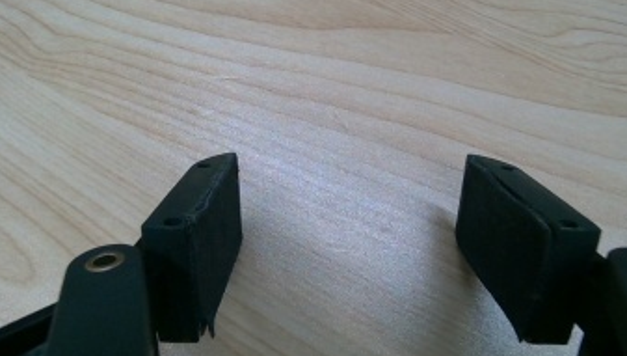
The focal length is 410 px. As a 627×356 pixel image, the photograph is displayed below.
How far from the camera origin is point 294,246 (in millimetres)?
105

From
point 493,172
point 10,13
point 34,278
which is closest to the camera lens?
point 493,172

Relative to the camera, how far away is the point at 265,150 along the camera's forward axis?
119mm

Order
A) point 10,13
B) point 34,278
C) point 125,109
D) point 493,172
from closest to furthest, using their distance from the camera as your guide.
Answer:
point 493,172, point 34,278, point 125,109, point 10,13

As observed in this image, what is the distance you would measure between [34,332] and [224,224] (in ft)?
0.110

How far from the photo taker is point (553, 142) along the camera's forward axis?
0.393 ft

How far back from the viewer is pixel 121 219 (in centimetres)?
10.9

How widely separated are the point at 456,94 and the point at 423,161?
2.9cm

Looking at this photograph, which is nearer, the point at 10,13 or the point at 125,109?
the point at 125,109

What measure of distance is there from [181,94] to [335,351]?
89 millimetres

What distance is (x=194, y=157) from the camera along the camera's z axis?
11.8cm

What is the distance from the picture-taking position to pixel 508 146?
11.9 centimetres

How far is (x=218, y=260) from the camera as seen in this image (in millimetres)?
75

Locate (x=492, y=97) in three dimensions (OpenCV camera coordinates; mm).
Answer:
(57, -26, 128)

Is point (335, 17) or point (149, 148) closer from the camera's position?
point (149, 148)

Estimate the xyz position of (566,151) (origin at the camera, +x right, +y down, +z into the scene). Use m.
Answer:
(0.075, -0.008, 0.118)

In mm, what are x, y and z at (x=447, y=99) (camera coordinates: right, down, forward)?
(43, -25, 128)

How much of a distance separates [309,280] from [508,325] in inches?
1.90

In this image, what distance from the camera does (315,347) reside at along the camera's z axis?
0.307 ft

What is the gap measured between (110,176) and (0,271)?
1.36 inches

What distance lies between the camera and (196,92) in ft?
0.425

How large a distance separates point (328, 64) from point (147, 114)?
60 mm

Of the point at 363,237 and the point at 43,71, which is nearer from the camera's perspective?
the point at 363,237
